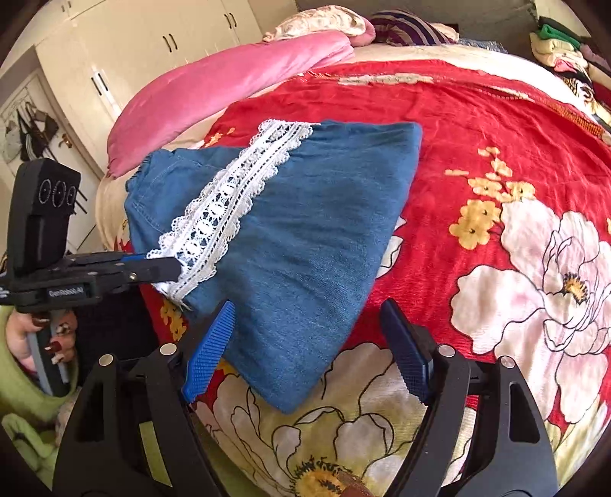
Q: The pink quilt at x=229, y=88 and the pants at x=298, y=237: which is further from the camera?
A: The pink quilt.
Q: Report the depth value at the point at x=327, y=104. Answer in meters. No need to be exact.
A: Roughly 0.30 meters.
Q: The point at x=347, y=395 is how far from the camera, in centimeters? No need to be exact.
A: Roughly 9 centimeters.
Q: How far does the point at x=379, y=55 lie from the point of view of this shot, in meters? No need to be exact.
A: Roughly 0.72 meters.
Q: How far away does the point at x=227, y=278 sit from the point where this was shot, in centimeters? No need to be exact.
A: Roughly 15 centimeters.
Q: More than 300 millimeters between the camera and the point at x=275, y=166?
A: No.
